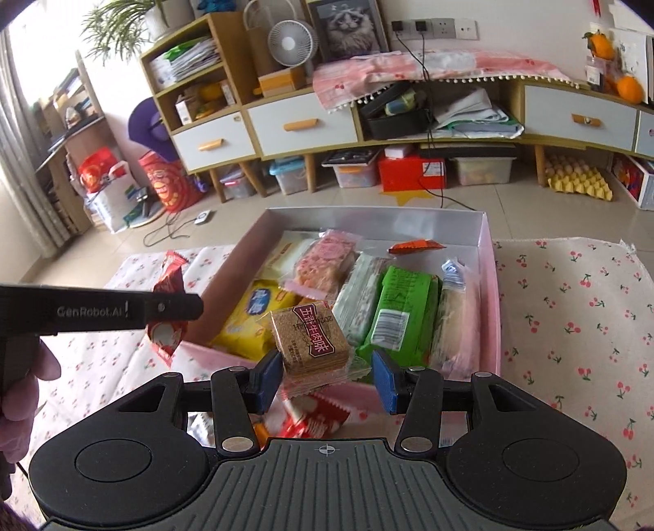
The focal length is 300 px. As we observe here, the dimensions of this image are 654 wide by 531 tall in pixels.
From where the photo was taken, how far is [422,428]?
0.062 metres

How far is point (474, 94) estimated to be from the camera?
0.749 m

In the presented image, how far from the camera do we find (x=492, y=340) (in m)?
0.187

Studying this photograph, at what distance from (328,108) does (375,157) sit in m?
0.235

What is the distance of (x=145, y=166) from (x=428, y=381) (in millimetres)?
1591

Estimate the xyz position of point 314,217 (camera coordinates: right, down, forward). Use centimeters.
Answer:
(-1.6, -7.3, 34.6)

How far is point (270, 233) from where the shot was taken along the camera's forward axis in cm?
36.0

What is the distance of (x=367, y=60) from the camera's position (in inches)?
30.86

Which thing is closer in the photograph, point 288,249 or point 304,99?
point 288,249

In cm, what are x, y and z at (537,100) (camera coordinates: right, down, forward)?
(62.6, -54.4, 63.1)

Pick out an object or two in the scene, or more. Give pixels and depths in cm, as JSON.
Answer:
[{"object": "brown biscuit", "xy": [313, 341], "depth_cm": 14.0}]

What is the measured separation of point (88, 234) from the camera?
1770 mm

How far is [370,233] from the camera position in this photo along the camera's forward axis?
0.333m

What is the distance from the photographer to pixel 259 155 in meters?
1.054

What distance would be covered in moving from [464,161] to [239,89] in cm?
81.0

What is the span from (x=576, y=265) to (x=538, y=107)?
75.1 cm

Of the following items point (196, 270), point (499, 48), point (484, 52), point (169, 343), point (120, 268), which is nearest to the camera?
point (169, 343)

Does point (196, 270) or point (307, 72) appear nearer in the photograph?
point (196, 270)
